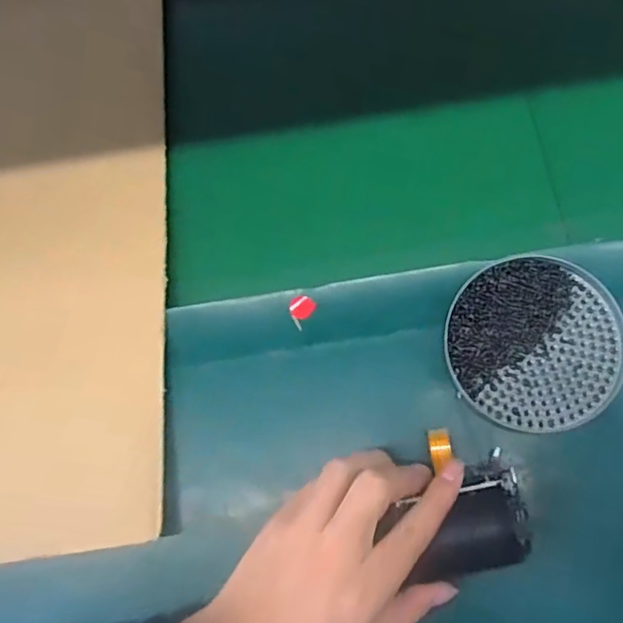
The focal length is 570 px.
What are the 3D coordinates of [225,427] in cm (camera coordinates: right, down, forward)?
(-5.6, 7.9, 39.6)

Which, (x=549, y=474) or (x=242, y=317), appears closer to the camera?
(x=549, y=474)

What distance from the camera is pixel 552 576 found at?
33.4cm

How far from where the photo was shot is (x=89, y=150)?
1.802 ft

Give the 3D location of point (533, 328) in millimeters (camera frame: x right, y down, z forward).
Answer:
(146, 12, 355)

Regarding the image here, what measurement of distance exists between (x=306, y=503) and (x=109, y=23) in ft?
1.483

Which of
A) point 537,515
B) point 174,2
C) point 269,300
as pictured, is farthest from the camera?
point 174,2

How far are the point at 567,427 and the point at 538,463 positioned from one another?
0.101 ft

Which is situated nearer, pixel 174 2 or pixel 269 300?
pixel 269 300

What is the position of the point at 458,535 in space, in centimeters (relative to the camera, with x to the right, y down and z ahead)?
(8.8, 13.1, 32.5)

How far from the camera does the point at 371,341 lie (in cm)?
39.2

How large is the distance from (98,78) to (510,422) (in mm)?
459

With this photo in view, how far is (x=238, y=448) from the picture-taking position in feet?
1.296

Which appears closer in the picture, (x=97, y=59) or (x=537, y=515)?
(x=537, y=515)

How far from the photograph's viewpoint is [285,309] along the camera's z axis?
0.399 metres

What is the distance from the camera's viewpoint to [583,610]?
322mm

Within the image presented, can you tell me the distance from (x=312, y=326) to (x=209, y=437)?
0.102 m

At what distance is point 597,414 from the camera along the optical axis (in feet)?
1.110

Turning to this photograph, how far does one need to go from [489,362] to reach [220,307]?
189 millimetres

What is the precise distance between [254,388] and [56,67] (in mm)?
334

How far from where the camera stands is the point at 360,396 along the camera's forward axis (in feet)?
1.271

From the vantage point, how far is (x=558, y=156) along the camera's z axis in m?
0.421

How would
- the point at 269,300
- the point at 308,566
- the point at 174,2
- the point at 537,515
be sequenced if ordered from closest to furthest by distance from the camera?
the point at 308,566 → the point at 537,515 → the point at 269,300 → the point at 174,2
